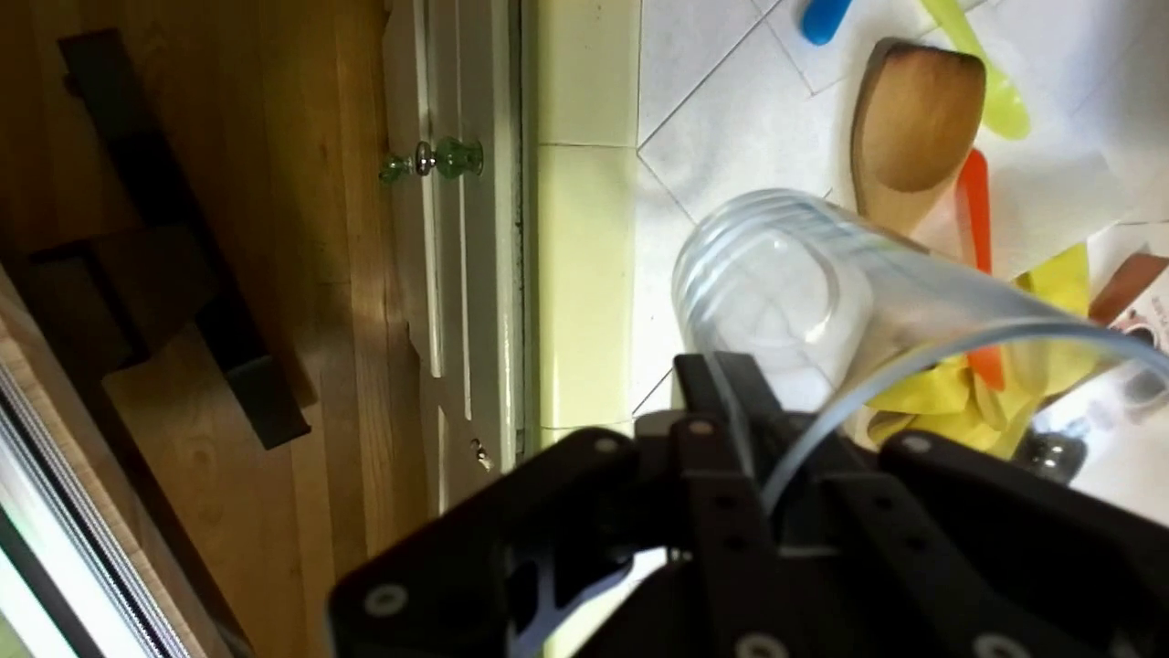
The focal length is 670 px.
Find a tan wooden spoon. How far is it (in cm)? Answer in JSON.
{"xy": [923, 85], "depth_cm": 39.9}
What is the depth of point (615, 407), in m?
0.39
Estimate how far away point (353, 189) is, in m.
1.16
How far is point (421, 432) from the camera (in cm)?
129.2
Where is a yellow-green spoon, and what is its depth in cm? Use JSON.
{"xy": [1005, 111], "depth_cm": 44.0}
